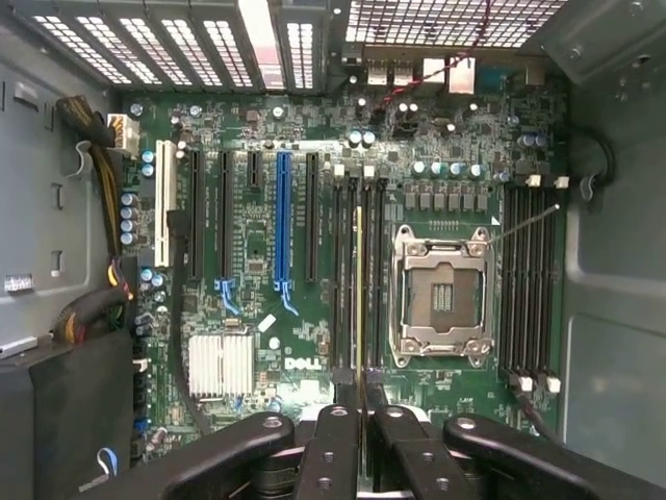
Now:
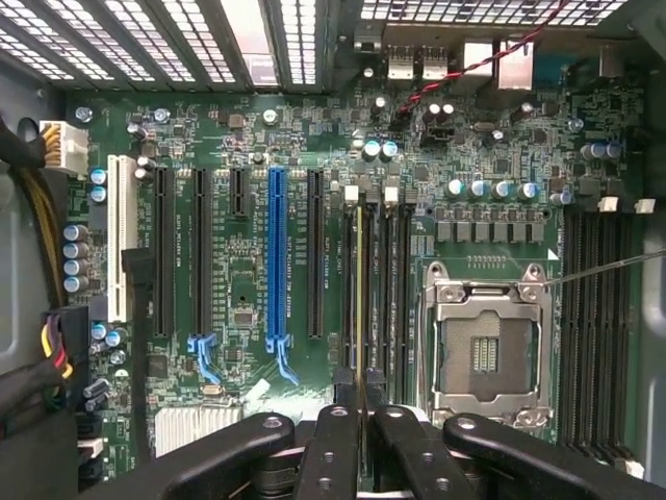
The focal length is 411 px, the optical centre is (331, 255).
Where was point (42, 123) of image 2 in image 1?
[109, 115]
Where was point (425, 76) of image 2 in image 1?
[395, 83]
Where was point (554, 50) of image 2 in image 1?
[492, 64]
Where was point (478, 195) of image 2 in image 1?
[436, 173]
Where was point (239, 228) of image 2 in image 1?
[254, 198]
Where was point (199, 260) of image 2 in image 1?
[223, 221]
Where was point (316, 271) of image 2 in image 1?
[312, 231]
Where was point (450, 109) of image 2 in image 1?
[415, 108]
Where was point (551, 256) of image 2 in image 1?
[493, 222]
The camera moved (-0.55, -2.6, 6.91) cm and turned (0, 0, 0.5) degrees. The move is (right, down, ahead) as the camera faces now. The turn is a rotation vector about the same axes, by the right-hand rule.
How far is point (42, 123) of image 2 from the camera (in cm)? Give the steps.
In image 1: (109, 115)
Lens distortion: small
With the camera's turn undone = (109, 115) rotated by (0, 0, -0.5) degrees = (108, 117)
Shift in x = 108 - 42 = 66 px
Pixels from centre = 108 - 331 = -223 px
Depth = (focal length * move right - pixels from centre * move ahead) / shift = (411 * (-0.55) - (-223) * 6.91) / 66 = (-226.05 - (-1540.93)) / 66 = 1314.88 / 66 = 19.9 cm
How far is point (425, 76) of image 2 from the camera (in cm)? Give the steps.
In image 1: (395, 83)
Lens distortion: small
With the camera's turn undone = (395, 83) rotated by (0, 0, -0.5) degrees = (393, 82)
Shift in x = 393 - 425 = -32 px
Pixels from centre = 393 - 331 = 62 px
Depth = (focal length * move right - pixels from centre * move ahead) / shift = (411 * (-0.55) - 62 * 6.91) / (-32) = (-226.05 - 428.42) / (-32) = -654.47 / (-32) = 20.5 cm
